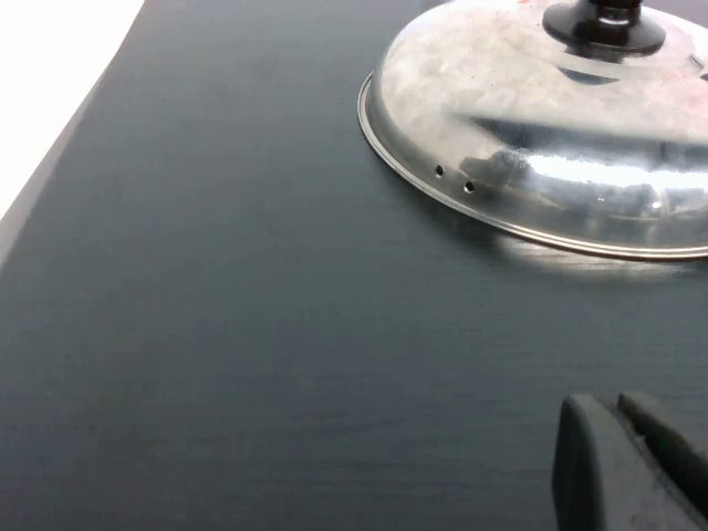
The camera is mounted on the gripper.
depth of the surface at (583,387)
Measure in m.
approximately 0.220 m
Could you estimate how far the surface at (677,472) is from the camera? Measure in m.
approximately 0.088 m
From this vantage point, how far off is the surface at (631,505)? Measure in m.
approximately 0.077 m
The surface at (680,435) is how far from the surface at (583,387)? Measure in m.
approximately 0.131 m
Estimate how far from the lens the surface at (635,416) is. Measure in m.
approximately 0.100 m
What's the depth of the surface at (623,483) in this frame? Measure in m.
approximately 0.081 m
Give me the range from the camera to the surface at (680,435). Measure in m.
approximately 0.094 m
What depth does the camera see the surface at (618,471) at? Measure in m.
approximately 0.084 m
